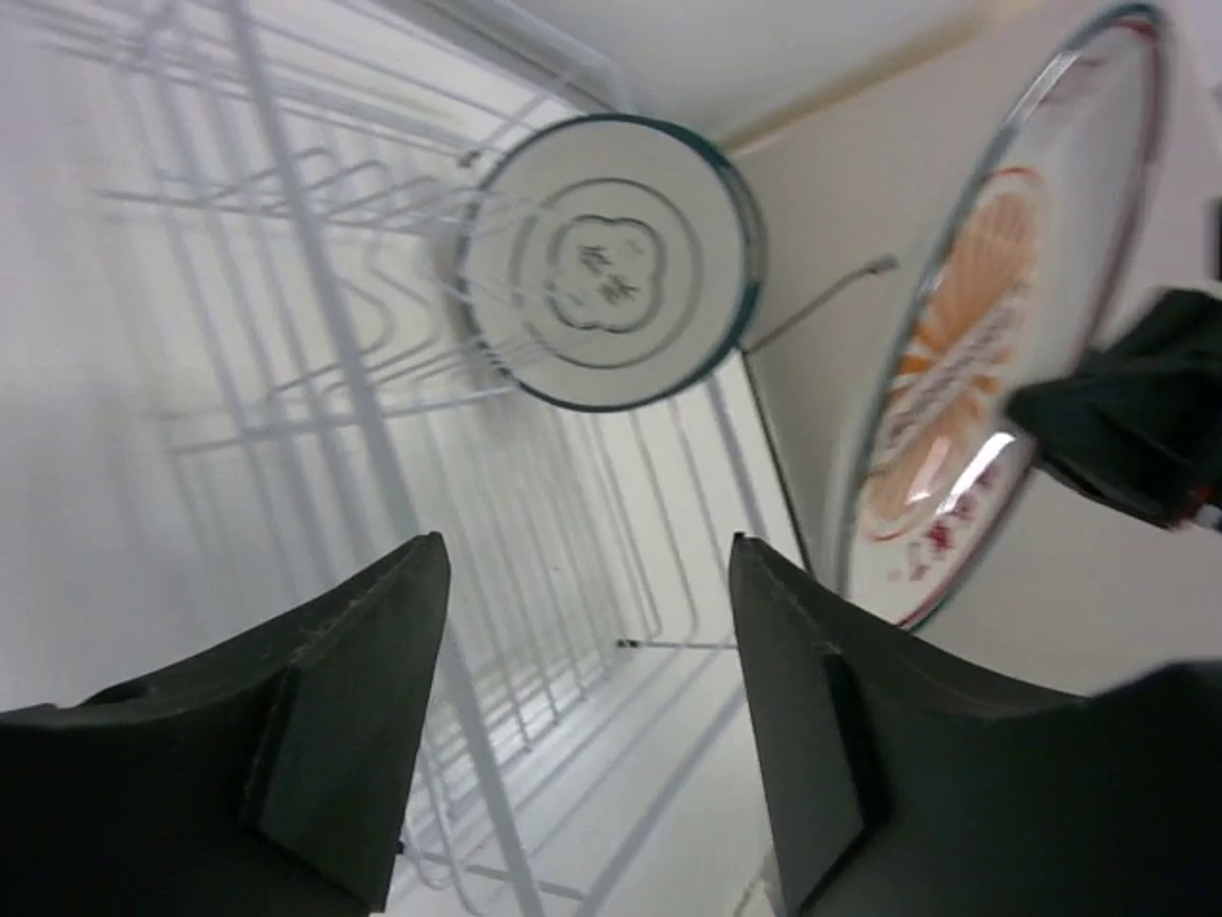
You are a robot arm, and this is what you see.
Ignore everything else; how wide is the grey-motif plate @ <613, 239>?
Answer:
about 181 mm
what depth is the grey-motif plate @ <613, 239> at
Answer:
about 458 mm
